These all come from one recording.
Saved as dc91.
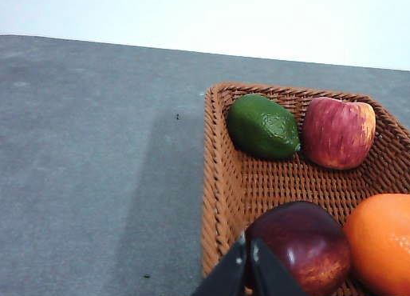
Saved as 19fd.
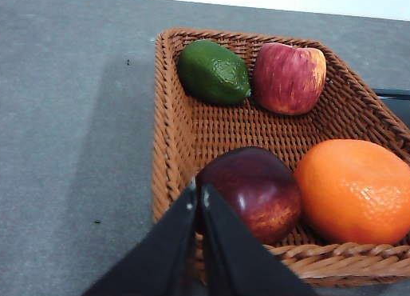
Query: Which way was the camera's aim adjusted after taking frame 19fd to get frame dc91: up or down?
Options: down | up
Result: up
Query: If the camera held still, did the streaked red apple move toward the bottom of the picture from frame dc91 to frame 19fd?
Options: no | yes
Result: no
